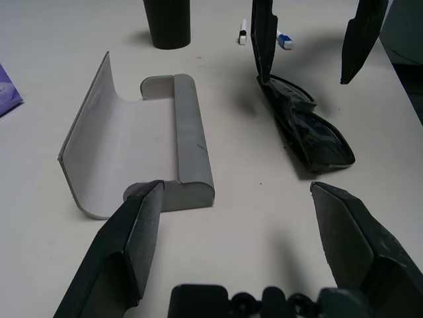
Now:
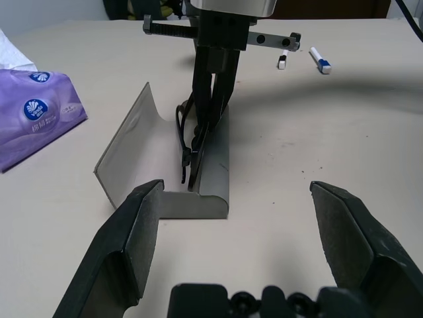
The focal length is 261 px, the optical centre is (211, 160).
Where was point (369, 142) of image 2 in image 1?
[343, 115]
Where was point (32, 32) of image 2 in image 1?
out of view
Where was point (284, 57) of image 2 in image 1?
[244, 32]
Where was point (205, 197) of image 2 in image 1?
[188, 185]
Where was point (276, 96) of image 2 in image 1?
[242, 71]
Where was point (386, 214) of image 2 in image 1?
[372, 185]
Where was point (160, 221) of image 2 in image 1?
hidden
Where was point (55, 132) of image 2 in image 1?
out of view
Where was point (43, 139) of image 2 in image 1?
out of view
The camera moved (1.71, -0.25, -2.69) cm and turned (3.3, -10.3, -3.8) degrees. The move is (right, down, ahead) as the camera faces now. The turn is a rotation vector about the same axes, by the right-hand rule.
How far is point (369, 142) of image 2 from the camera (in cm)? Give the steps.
Same point in image 1: (343, 115)
Lens distortion: small
Without the rotation = (343, 115) rotated by (-3.3, 10.3, 3.8) degrees = (410, 137)
Shift in x = 410 - 369 = 41 px
Pixels from centre = 410 - 211 = 199 px
Depth = (focal length * move right - pixels from centre * move ahead) / shift = (261 * 1.71 - 199 * (-2.69)) / 41 = (446.31 - (-535.31)) / 41 = 981.62 / 41 = 23.9 cm
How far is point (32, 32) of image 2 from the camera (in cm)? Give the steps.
Same point in image 1: out of view, so can't triangulate
Depth by eye ~ 94.2 cm
